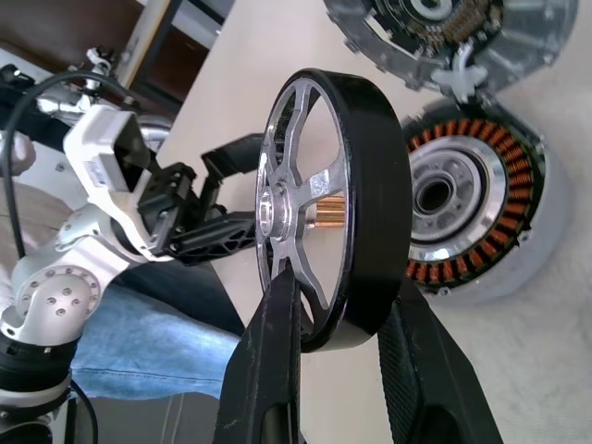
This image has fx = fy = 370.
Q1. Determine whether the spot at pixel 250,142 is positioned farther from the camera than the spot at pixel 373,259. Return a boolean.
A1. True

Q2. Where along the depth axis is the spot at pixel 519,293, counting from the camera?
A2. 15.1 centimeters.

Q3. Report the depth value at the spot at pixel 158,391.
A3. 68.1 centimeters.

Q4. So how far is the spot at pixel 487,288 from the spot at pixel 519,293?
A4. 1.7 centimeters.

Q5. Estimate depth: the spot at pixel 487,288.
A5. 14.7 centimeters.

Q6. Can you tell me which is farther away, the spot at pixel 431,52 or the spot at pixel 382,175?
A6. The spot at pixel 431,52.

